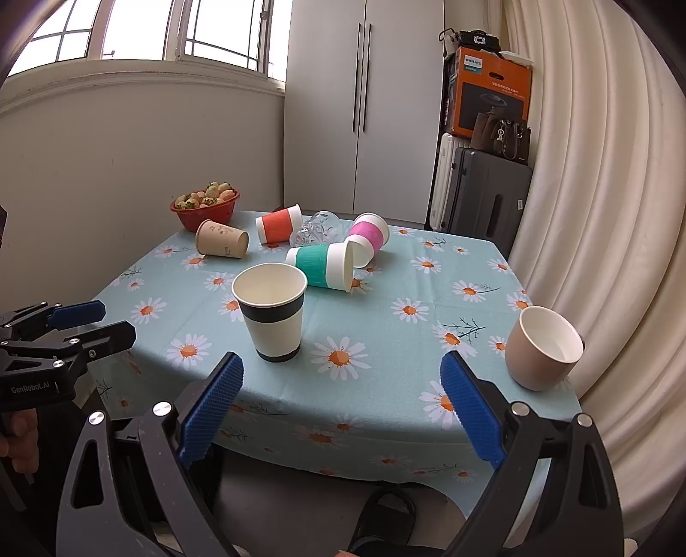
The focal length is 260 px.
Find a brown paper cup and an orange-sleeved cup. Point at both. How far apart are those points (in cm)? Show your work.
Brown paper cup: pixel (222, 239), depth ≈ 43.9 cm
Orange-sleeved cup: pixel (278, 223), depth ≈ 49.7 cm
Offset across the image ≈ 9.8 cm
Depth offset = 49.7 - 43.9 = 5.8 cm
Total distance = √(offset across the image² + depth offset²) = √(9.8² + 5.8²) = 11.4 cm
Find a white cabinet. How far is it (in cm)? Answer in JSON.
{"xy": [364, 107], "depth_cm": 136.2}
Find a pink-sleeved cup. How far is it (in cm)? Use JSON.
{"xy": [368, 237], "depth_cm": 44.2}
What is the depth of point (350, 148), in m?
1.529
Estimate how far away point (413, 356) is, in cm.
29.6
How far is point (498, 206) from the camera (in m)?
1.061
